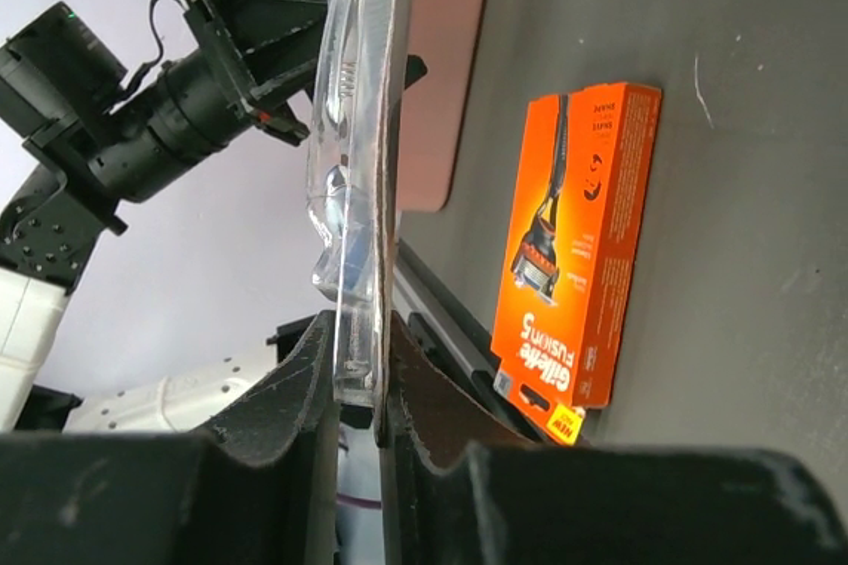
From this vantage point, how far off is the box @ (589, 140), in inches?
12.7
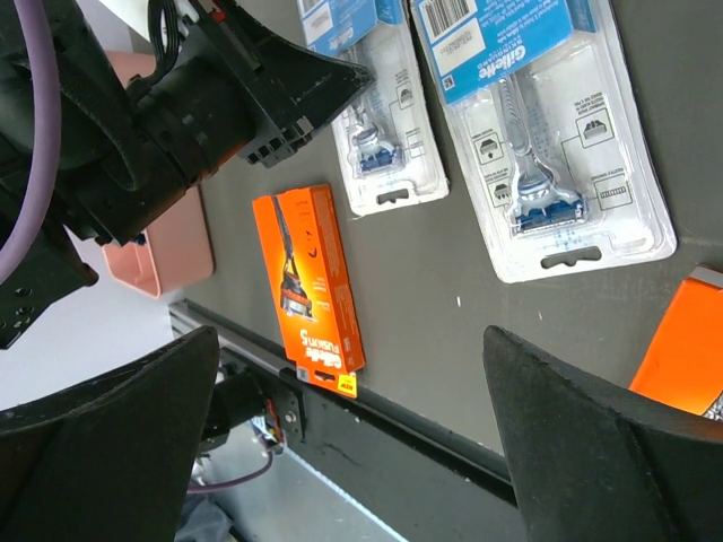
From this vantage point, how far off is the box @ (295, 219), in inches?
16.1
